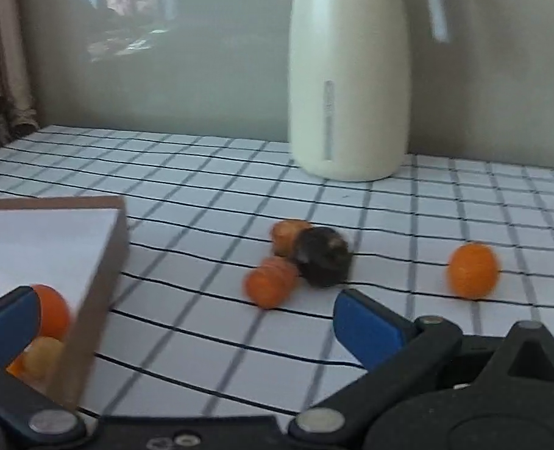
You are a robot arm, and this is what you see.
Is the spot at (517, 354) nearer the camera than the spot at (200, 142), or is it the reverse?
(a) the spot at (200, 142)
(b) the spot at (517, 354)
(b) the spot at (517, 354)
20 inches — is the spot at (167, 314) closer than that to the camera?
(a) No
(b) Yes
(b) Yes
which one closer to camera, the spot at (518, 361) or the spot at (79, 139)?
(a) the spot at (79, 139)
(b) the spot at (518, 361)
(b) the spot at (518, 361)
